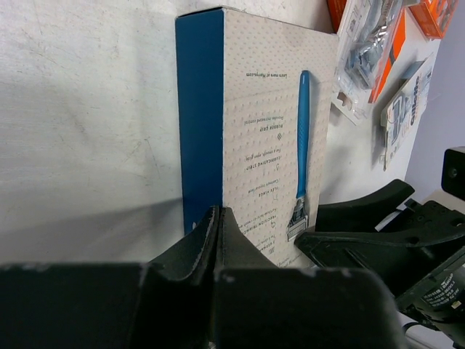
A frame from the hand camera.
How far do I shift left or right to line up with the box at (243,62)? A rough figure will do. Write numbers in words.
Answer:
right one centimetre
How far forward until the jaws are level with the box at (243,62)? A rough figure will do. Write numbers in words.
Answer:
five centimetres
